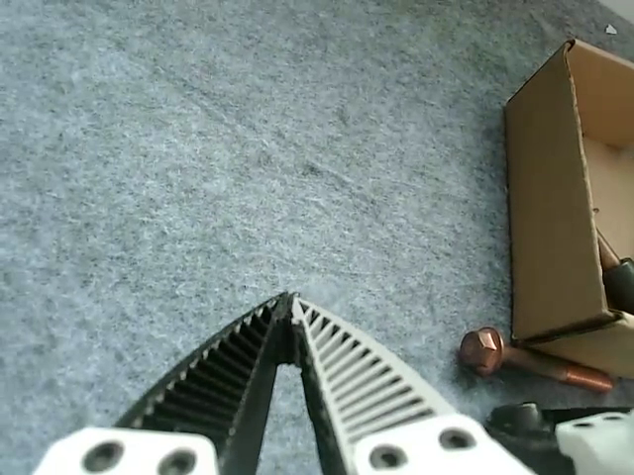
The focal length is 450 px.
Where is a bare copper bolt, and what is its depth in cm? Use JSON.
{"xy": [485, 351], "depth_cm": 17.9}
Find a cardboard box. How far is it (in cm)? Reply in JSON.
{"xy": [571, 116], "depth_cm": 20.5}
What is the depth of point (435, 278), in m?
0.204
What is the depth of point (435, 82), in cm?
26.2
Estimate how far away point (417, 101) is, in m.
0.251
